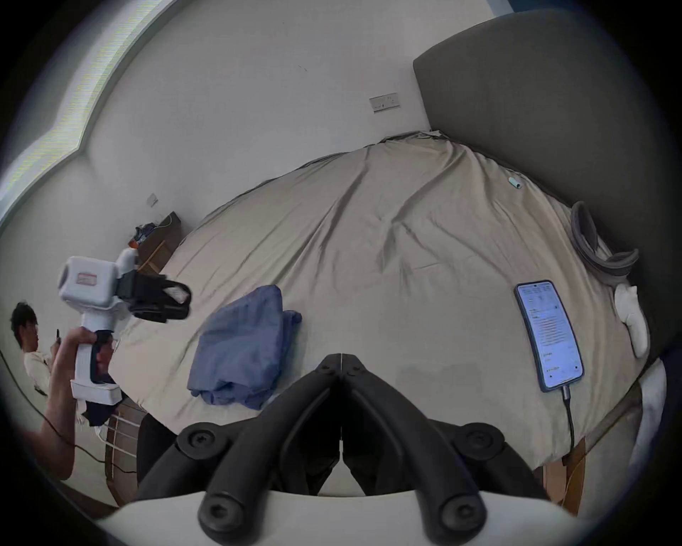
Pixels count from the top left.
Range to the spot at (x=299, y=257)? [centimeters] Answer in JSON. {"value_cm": 47}
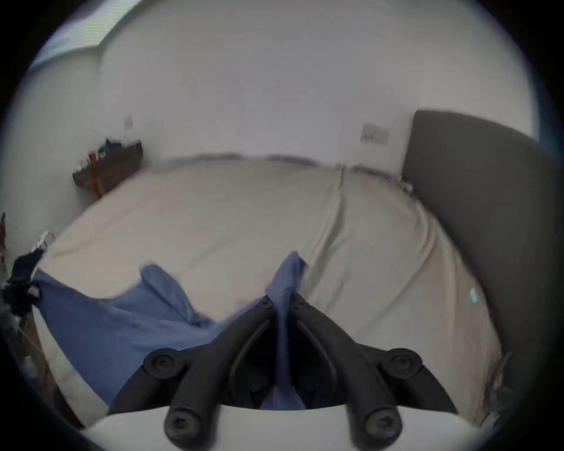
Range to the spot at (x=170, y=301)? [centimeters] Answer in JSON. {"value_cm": 27}
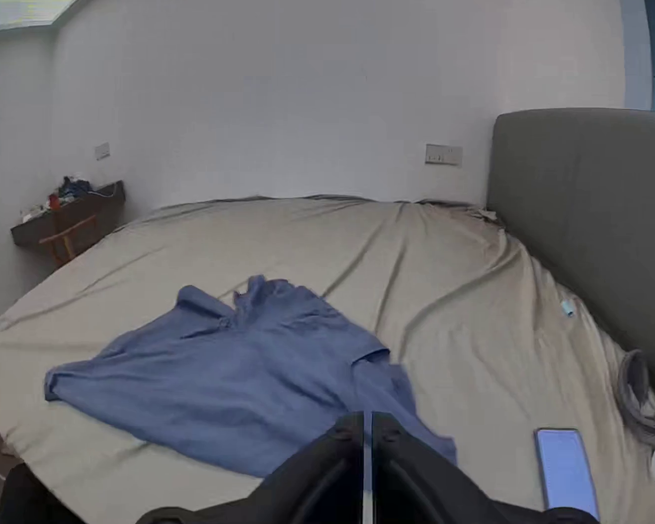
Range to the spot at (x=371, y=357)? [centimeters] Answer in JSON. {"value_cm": 42}
